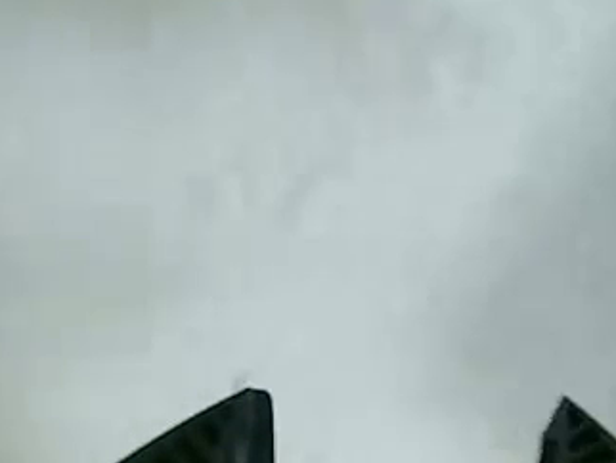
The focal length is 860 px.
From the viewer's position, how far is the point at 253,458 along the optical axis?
122 mm

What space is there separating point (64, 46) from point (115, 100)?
15 millimetres

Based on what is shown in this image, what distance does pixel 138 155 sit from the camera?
0.189 metres

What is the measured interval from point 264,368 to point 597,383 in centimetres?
8.1

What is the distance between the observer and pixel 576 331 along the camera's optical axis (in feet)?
0.666

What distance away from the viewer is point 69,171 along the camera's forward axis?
7.42 inches

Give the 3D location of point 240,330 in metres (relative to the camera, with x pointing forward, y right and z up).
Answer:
(0.198, -0.016, -0.023)

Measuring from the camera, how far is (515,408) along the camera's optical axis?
0.206 m

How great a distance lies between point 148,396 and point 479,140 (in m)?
0.096

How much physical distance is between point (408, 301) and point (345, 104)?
0.047 m

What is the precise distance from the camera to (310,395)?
20.2cm

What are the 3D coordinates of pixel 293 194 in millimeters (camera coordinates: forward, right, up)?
(193, -3, 8)

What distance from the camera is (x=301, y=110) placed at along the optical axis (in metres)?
0.189

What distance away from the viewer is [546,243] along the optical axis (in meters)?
0.198

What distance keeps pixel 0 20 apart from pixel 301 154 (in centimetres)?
6.7

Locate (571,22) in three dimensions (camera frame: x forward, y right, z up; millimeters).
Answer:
(189, 57, 45)

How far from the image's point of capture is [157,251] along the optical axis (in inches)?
7.60
